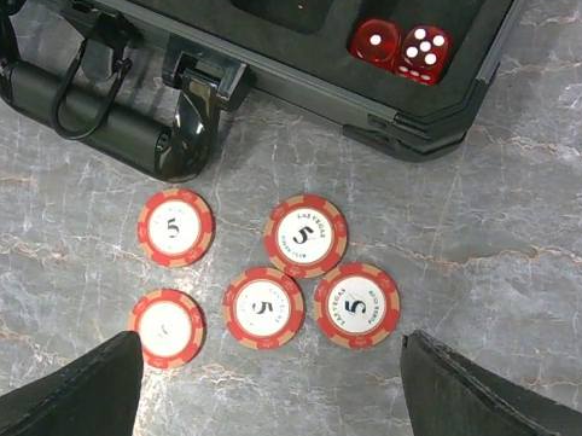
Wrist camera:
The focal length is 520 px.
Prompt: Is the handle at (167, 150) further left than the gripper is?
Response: yes

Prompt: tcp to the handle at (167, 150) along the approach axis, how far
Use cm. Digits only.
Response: 12

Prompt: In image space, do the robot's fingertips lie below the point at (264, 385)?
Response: no

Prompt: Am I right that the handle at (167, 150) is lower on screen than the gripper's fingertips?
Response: no

